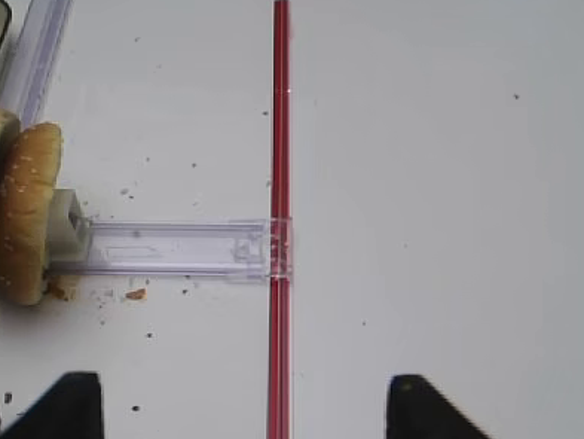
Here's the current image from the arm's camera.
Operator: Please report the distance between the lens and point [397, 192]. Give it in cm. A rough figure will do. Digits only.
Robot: 41
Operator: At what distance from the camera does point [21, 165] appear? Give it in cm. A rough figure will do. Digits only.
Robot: 32
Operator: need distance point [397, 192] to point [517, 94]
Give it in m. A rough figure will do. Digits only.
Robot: 0.11
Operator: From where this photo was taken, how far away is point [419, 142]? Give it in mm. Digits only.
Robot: 440
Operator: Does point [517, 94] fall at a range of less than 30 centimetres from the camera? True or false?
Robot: false
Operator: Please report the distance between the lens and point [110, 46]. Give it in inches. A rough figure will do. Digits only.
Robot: 19
